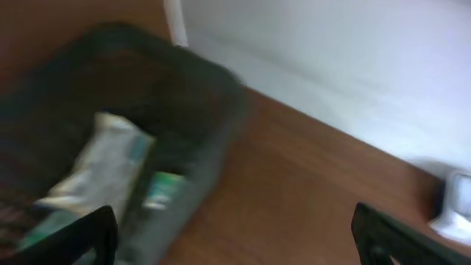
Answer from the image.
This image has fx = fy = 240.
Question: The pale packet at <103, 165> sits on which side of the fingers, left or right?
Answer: left

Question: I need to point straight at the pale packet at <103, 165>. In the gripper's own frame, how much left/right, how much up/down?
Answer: left by 259mm and down by 189mm

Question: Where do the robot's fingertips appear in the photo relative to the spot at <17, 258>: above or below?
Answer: above

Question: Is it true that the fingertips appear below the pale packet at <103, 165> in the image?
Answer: yes

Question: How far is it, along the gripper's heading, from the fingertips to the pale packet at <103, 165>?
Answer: 316mm

